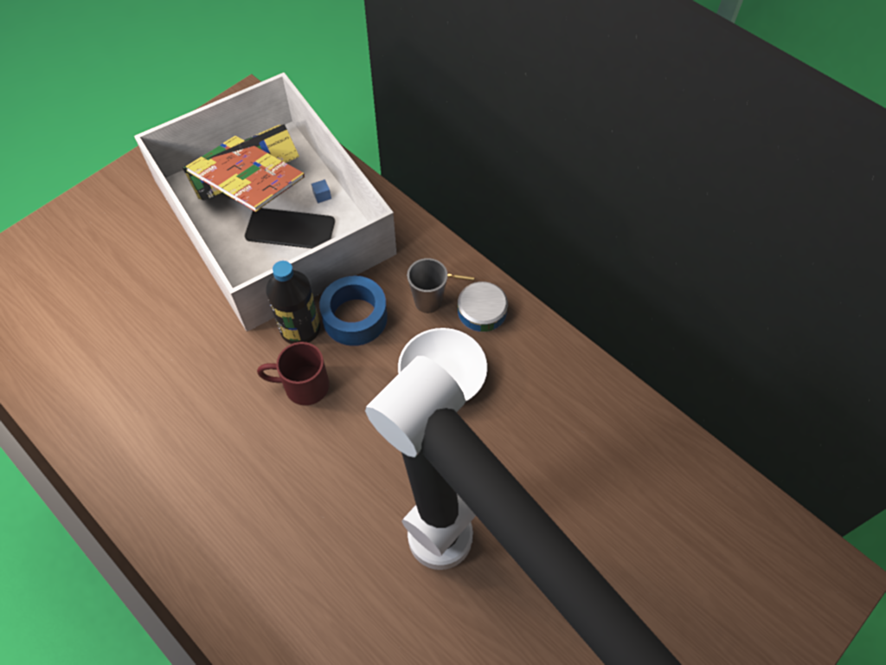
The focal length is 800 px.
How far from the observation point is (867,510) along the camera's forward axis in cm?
166.1

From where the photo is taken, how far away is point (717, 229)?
1454mm

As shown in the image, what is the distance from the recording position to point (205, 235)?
1465 mm

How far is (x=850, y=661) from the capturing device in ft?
6.177

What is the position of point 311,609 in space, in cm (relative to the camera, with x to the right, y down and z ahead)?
(-18.8, 39.4, 113.6)

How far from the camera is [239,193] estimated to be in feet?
4.503

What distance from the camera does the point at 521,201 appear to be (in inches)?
73.53

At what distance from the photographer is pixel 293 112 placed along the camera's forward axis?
1564 millimetres

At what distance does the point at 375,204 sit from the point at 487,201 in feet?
2.111

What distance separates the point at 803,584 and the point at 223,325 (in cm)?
99.8

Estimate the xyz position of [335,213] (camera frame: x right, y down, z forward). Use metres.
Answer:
(-0.201, -0.222, 1.491)

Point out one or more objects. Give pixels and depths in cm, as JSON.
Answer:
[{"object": "can", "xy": [482, 306], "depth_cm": 135.0}, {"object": "mug", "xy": [299, 369], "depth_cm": 132.5}]

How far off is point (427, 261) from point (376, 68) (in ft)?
2.701

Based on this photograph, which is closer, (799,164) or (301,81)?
(799,164)

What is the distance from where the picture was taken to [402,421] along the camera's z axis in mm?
793

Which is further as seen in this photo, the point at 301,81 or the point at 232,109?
the point at 301,81

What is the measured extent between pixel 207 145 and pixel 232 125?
0.062 m

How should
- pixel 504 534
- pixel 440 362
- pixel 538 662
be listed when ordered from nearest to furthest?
pixel 504 534 → pixel 538 662 → pixel 440 362
